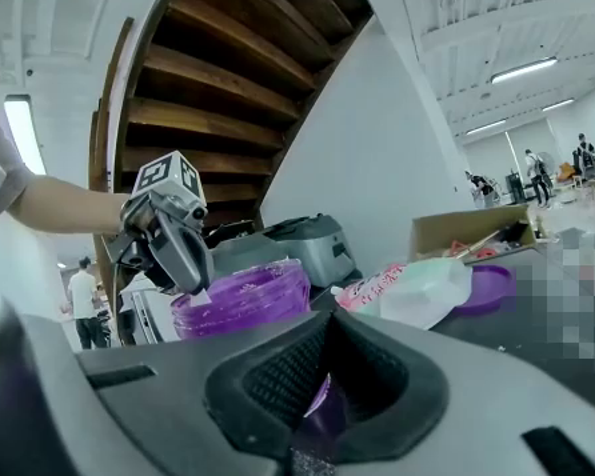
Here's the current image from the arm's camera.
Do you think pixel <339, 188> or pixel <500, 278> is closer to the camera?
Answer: pixel <500, 278>
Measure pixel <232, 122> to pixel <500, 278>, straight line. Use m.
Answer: 1.58m
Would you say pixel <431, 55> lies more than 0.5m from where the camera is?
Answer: yes
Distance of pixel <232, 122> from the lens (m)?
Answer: 1.26m
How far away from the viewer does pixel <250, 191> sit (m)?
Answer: 1.92m
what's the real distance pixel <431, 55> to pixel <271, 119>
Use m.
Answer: 1.92m
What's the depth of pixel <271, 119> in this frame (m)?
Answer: 1.42m
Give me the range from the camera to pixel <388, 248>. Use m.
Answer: 1.36m
